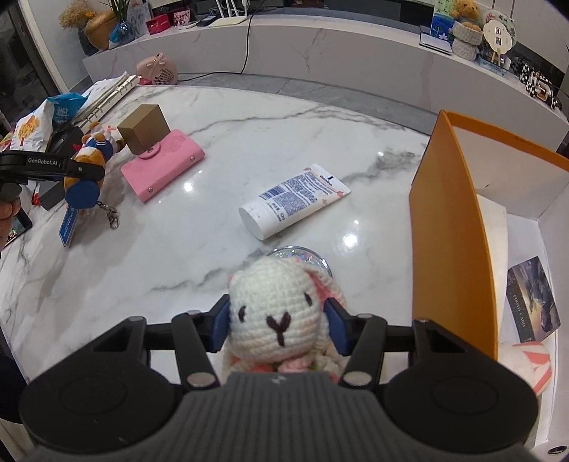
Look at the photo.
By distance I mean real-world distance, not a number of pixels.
Between pixel <335, 162> and pixel <375, 49>, the distance is 945 mm.
Comparing pixel <190, 23> and pixel <398, 87>, the more distant object is pixel <190, 23>.
Pixel <375, 49> is at a depth of 850 mm.
Out of pixel <220, 258> and pixel <411, 308>, closest to the camera is pixel <411, 308>.
In this photo, of pixel <314, 424> and pixel <335, 162>, the more distant one is pixel <335, 162>.
